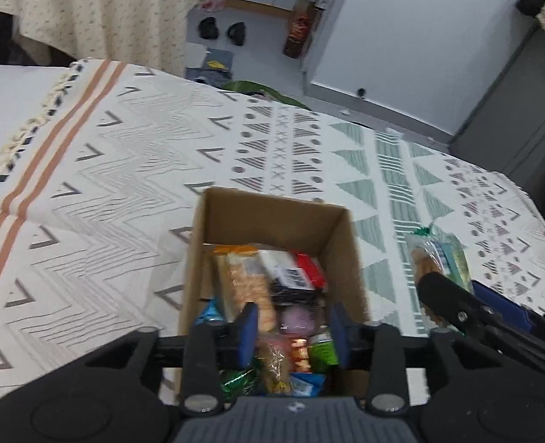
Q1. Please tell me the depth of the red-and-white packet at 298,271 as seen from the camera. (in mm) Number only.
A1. 344

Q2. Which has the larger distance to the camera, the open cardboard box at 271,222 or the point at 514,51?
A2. point at 514,51

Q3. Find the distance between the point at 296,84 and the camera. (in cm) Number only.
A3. 160.9

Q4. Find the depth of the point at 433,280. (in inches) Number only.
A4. 5.9

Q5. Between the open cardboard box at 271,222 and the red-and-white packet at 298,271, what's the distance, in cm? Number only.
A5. 6.2

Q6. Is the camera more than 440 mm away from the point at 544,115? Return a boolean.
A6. true

